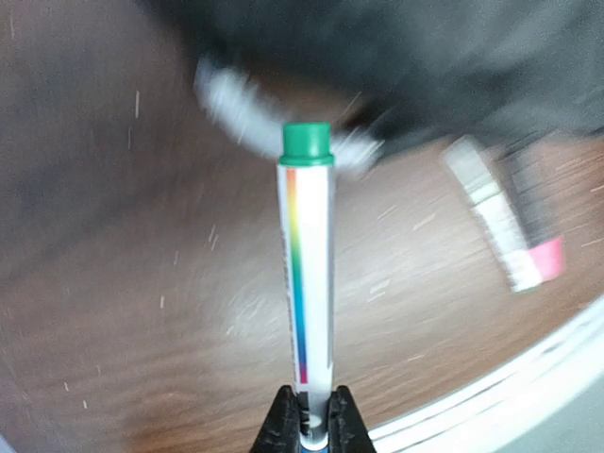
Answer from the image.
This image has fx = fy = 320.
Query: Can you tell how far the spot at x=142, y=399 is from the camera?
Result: 0.208 m
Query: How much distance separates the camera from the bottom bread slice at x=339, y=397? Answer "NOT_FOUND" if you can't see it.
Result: NOT_FOUND
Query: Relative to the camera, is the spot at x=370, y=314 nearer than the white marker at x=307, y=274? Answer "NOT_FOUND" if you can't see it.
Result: No
